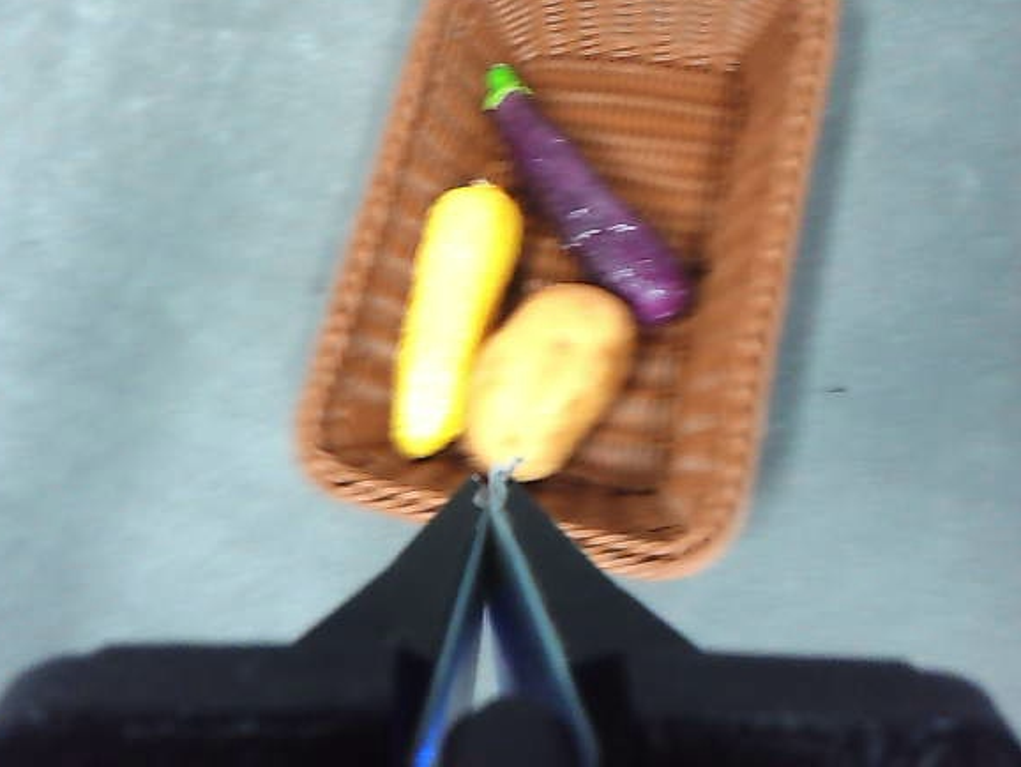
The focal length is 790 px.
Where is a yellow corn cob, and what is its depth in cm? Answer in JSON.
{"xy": [454, 313], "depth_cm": 36.2}
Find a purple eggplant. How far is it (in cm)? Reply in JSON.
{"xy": [590, 204], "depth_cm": 36.3}
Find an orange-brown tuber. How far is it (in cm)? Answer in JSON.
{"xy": [552, 375], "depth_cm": 32.9}
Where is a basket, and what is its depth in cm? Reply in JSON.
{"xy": [751, 151], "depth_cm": 38.4}
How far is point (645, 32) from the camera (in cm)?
41.6
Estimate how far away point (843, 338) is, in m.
0.380
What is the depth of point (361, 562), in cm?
38.9
